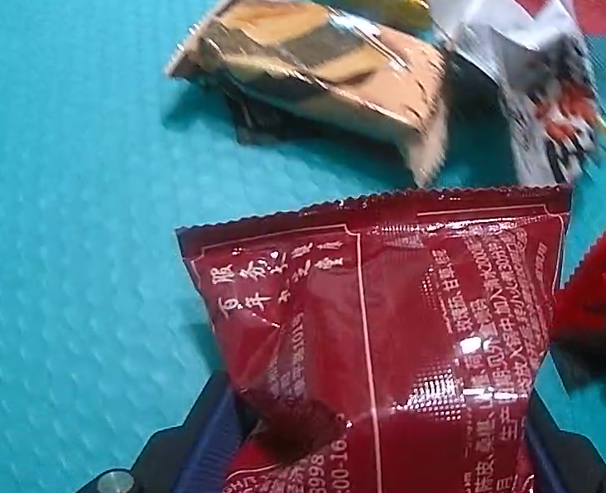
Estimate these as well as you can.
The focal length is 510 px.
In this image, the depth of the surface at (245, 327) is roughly 0.109 m.
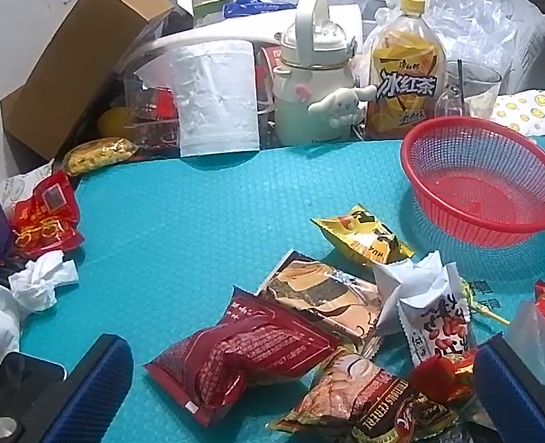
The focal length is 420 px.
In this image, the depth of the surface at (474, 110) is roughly 0.488 m.
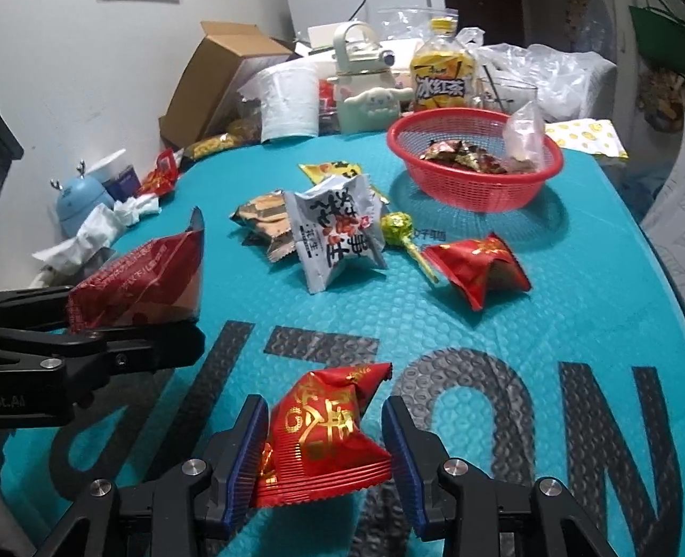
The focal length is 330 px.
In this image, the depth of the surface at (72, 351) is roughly 0.078 m.
